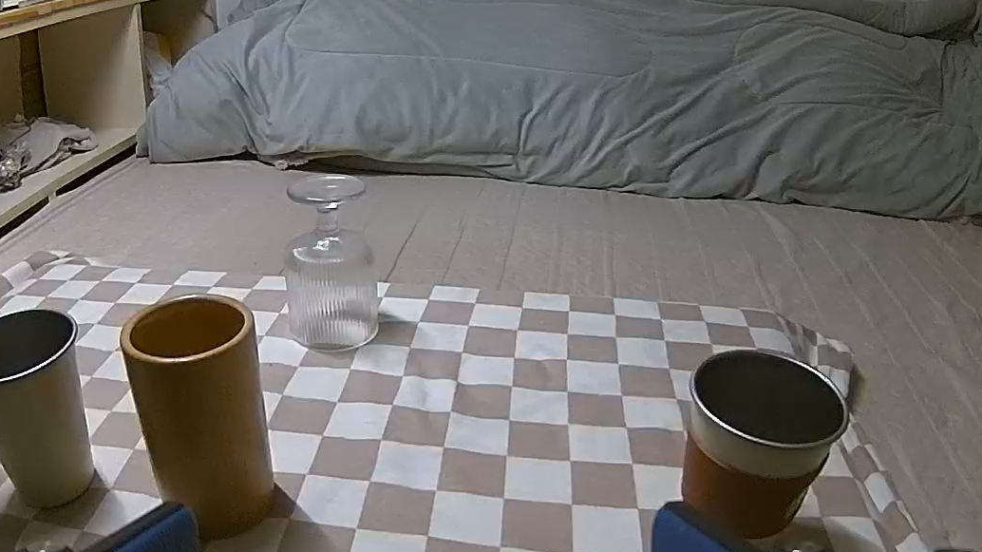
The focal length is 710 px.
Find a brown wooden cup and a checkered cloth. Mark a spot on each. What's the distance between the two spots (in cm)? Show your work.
Brown wooden cup: pixel (227, 438), depth ~ 34.6 cm
Checkered cloth: pixel (475, 472), depth ~ 42.2 cm
Difference in the image plane ~ 13.4 cm
Depth difference = 42.2 - 34.6 = 7.6 cm
Straight-line distance = sqrt(difference in the image plane**2 + depth difference**2) = sqrt(13.4**2 + 7.6**2) = 15.4 cm
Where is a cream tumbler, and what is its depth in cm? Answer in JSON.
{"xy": [11, 383], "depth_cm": 32.5}
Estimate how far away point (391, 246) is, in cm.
90.3
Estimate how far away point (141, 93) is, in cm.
121.8
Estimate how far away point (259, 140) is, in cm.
114.6
